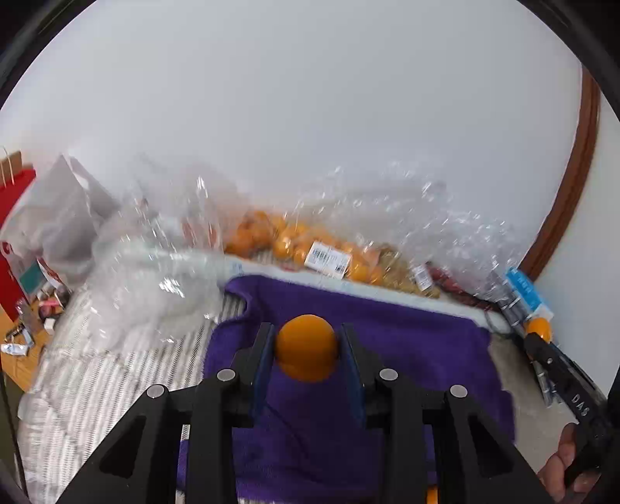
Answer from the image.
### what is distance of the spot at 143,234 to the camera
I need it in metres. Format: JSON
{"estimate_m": 0.193}

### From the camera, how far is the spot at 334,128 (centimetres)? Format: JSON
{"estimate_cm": 31.0}

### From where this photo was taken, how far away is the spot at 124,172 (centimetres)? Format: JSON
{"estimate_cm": 31.3}

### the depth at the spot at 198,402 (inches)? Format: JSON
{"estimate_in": 2.3}

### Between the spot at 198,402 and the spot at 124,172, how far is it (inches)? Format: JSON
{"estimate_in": 17.7}

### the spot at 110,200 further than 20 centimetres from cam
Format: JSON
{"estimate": true}

